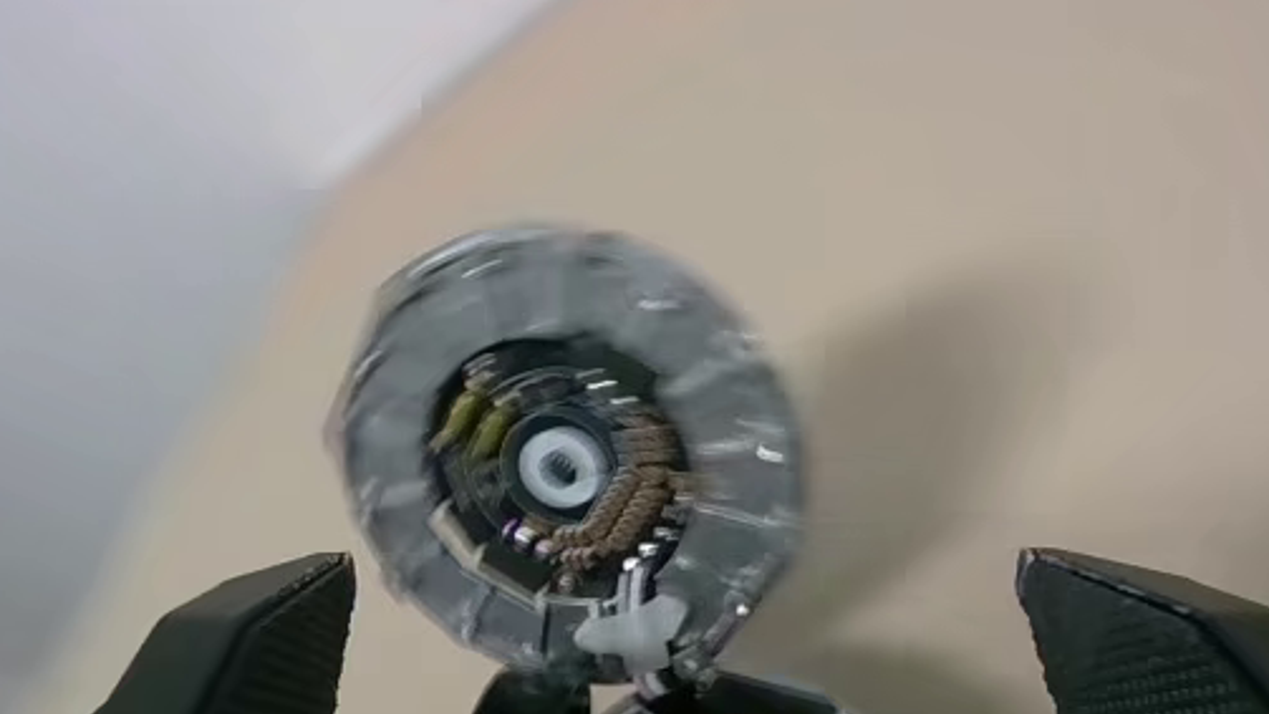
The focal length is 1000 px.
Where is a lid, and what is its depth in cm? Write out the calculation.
Position in the image: (568, 445)
Edges: (377, 308), (760, 595)
Apparent span = √((760 - 377)² + (595 - 308)²) = 479 px
Physical span ≈ 8.3 cm
Depth = focal length × physical span / apparent span = 1000 × 8.3 / 479 = 17.3 cm
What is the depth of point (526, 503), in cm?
18.5
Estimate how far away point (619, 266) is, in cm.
16.1
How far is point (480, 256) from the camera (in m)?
0.164
